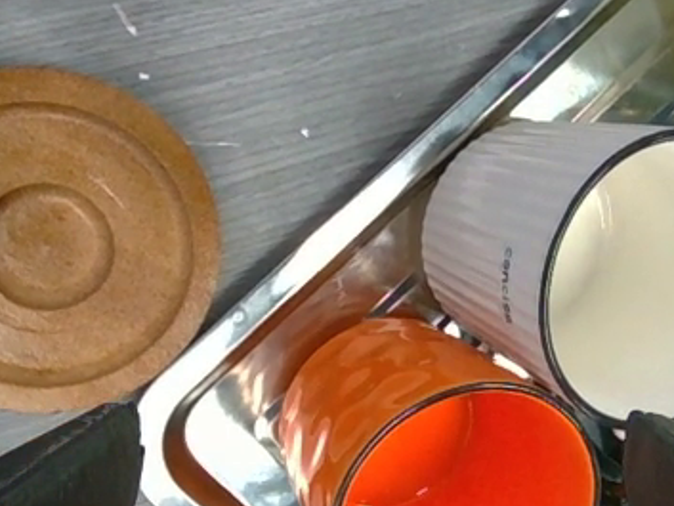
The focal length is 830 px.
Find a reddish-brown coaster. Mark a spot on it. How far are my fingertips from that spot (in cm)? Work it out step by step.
Where the fingertips would meet: at (379, 421), depth ≈ 14.9 cm
Reddish-brown coaster: at (31, 230), depth ≈ 26.1 cm
Forward = object depth - fingertip depth = 26.1 - 14.9 = 11.2 cm
Right of the fingertips ≈ -11.2 cm
Down from the fingertips ≈ -4.7 cm
Total distance = √(forward² + right² + down²) = √(11.2² + (-11.2)² + (-4.7)²) = 16.5 cm
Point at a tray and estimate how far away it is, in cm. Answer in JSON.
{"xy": [610, 60], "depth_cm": 31.9}
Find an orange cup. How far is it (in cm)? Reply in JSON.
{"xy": [442, 461], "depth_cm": 32.0}
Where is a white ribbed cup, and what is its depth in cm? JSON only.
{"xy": [604, 231], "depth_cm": 32.4}
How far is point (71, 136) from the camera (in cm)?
25.4
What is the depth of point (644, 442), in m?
0.136
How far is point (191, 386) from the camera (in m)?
0.287
